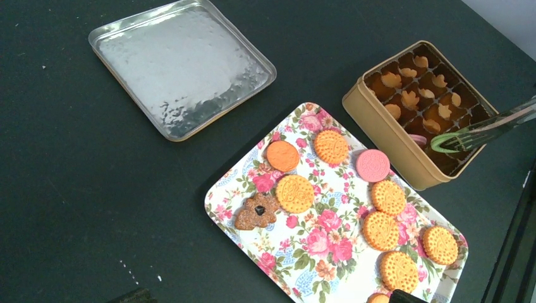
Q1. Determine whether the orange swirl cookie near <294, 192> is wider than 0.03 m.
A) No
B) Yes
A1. B

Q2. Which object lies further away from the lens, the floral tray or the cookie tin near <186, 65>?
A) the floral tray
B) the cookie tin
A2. B

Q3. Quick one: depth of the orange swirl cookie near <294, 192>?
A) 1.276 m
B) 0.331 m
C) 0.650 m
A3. B

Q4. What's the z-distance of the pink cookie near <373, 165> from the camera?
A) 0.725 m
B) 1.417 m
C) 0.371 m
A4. C

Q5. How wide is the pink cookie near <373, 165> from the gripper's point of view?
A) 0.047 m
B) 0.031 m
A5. A

